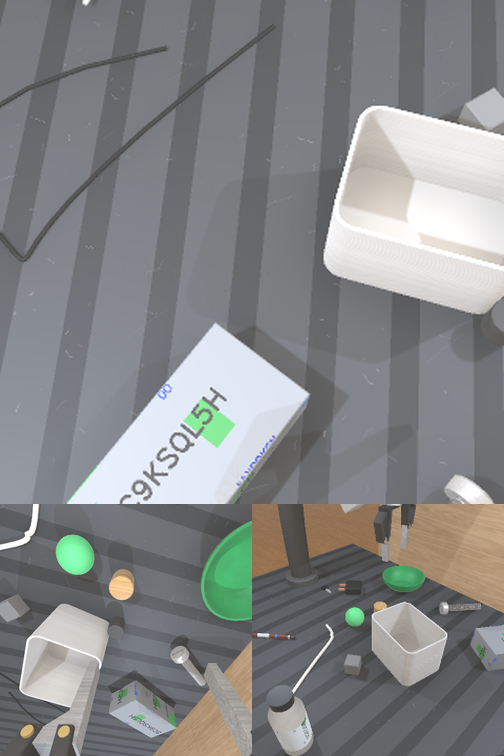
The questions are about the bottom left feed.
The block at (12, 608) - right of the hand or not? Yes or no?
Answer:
no
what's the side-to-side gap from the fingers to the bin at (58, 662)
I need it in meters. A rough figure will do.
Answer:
left by 0.15 meters
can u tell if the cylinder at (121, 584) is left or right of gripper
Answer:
left
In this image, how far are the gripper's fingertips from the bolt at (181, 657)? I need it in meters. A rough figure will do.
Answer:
approximately 0.17 meters
